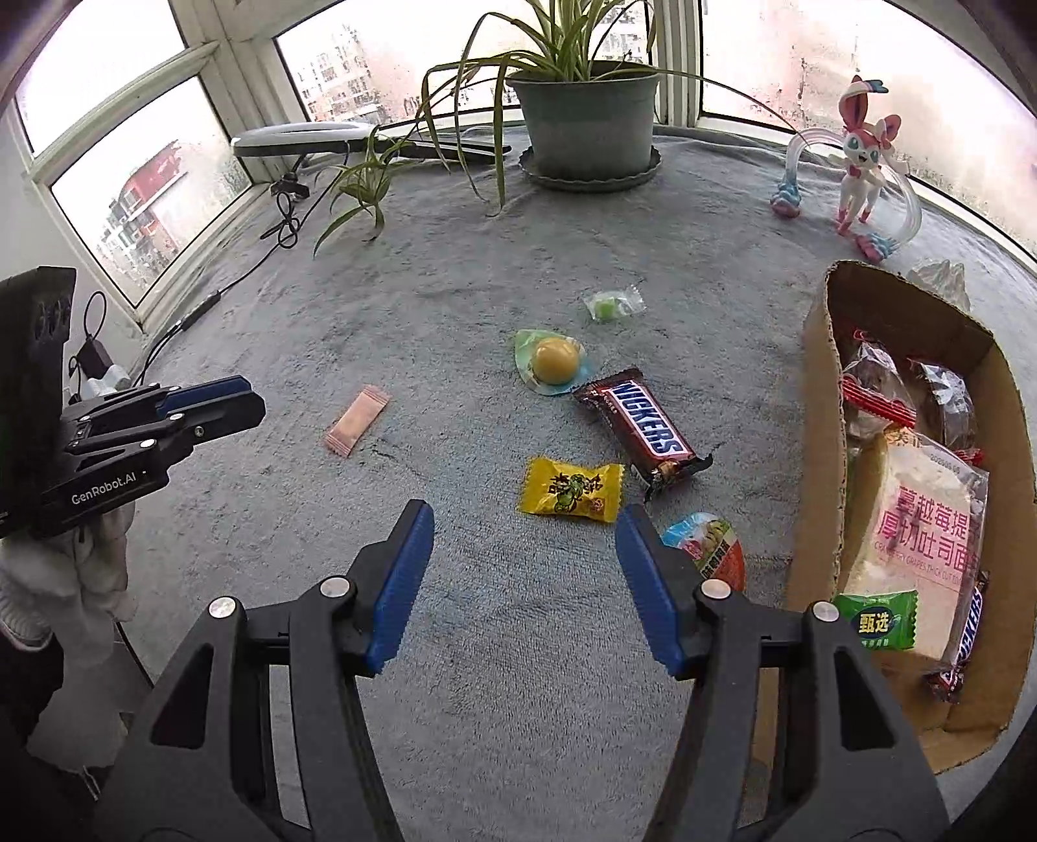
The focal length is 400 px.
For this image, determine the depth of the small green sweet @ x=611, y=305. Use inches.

Roughly 9.6 inches.

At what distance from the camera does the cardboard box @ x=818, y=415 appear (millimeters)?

Depth: 155 millimeters.

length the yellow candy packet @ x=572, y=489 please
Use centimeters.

4.8 centimeters.

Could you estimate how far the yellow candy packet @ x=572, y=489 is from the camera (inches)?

Around 7.3 inches.

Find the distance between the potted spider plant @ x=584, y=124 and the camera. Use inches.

Approximately 11.2 inches.

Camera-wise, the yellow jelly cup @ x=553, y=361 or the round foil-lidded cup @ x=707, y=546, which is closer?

I'd say the round foil-lidded cup.

